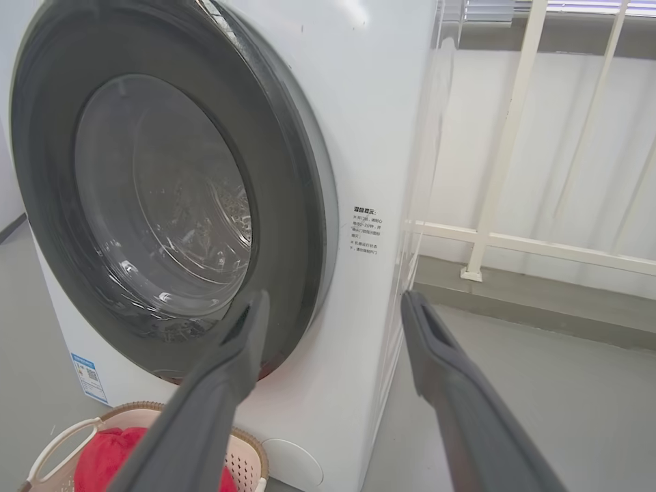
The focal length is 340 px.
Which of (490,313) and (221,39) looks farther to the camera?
(490,313)

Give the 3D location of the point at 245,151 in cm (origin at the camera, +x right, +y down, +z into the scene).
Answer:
(-8.1, -9.2, 33.5)

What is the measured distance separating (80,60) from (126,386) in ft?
1.726

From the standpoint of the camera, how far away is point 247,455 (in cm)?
48.4

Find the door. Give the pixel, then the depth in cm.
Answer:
(160, 205), 48.8 cm

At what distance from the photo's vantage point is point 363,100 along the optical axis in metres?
0.309

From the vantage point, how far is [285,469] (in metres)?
0.511

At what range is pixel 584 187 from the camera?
1116 mm

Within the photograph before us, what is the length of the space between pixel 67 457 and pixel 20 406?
370mm

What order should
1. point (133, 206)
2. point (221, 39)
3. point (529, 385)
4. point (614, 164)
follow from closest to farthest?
point (221, 39), point (133, 206), point (529, 385), point (614, 164)

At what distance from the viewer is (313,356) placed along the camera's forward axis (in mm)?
417

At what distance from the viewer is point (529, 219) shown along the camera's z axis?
1191 mm

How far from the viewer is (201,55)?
0.313 meters

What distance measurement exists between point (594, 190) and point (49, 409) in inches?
64.22

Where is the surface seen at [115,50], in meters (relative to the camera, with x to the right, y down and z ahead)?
(-0.222, -0.204, 0.357)

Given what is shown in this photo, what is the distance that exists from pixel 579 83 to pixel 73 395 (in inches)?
63.40

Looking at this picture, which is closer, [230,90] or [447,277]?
[230,90]

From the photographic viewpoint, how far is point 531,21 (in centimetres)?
94.1
